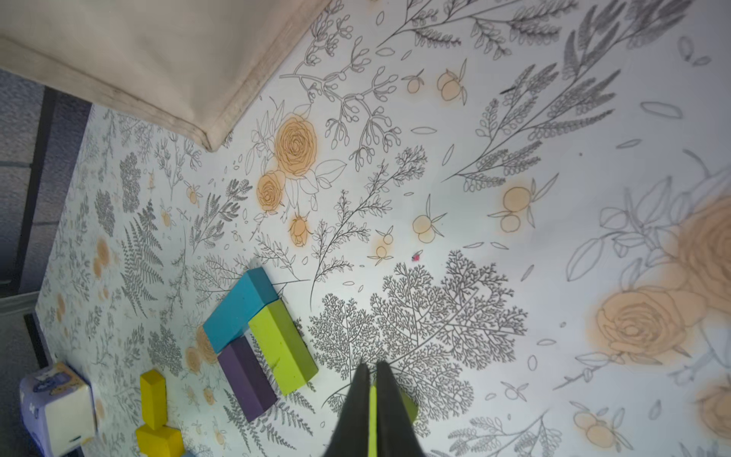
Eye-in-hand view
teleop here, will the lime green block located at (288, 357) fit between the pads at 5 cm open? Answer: yes
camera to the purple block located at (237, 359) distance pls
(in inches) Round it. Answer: Maybe 9 in.
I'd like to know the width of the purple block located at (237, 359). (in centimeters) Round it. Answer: About 3 cm across.
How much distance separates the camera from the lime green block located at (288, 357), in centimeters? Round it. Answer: Looks like 19 cm.
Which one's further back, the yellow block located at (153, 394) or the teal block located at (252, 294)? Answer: That's the yellow block.
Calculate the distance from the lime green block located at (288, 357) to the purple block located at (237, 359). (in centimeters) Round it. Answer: It comes to 6 cm.
